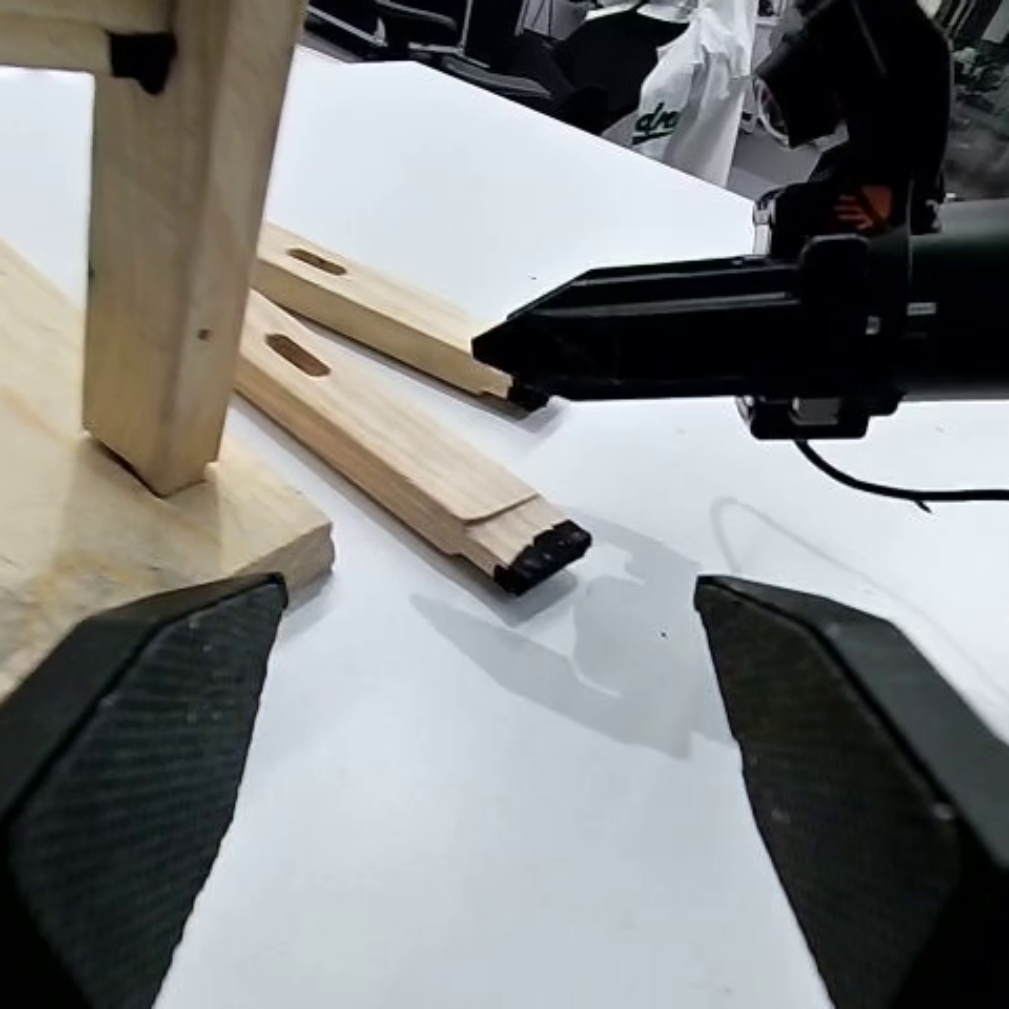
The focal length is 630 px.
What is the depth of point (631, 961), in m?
0.142
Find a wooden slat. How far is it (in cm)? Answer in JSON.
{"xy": [186, 152], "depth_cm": 11.7}
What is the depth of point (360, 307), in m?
0.285
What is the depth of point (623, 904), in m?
0.150
